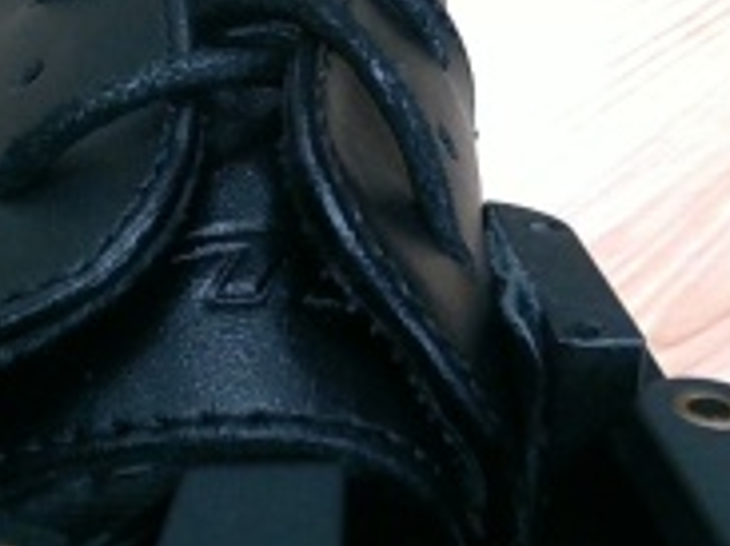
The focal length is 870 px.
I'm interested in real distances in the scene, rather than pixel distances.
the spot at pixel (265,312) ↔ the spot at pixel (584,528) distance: 37 millimeters
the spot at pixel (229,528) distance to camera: 62 millimeters
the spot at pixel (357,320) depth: 77 millimeters
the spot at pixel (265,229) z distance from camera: 79 millimeters
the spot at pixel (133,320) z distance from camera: 74 millimeters
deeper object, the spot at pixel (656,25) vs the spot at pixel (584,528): the spot at pixel (656,25)
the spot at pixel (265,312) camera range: 75 millimeters
